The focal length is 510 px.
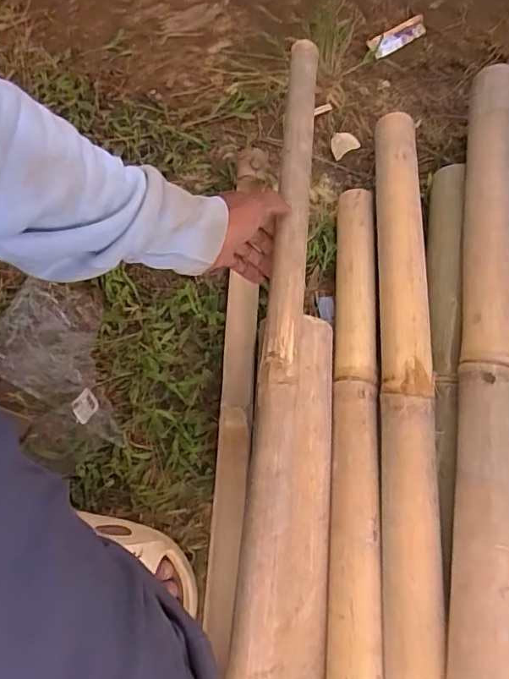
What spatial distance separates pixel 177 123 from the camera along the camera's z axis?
2.473 ft

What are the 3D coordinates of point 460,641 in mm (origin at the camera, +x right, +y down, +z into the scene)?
(164, 241, 428)

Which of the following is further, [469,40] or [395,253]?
[469,40]

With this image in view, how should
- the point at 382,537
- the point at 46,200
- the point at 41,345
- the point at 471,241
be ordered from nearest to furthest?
the point at 46,200 < the point at 382,537 < the point at 471,241 < the point at 41,345

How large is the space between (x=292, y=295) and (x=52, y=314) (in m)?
0.34

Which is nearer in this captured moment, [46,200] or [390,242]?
[46,200]

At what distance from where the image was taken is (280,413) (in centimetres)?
44.2

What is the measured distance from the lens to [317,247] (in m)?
0.67

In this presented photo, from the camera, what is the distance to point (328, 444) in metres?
0.54

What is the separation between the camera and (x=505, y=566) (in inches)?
17.05

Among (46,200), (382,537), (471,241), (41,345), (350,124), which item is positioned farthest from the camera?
(350,124)

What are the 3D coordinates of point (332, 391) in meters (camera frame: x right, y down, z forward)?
(0.084, 0.055, 0.561)

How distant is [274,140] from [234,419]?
0.41 m

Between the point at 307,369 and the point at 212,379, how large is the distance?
0.14 m

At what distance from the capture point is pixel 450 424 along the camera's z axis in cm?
54.4

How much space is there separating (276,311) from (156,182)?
0.15 m

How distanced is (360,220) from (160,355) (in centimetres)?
30.2

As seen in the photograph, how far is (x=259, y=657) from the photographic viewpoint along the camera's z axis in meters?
0.38

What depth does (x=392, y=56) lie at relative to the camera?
764 millimetres

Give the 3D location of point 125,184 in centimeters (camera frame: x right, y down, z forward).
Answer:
(-9.9, -11.9, 38.3)

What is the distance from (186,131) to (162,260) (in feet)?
1.31

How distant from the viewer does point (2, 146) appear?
1.049ft

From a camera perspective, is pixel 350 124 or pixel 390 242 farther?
pixel 350 124
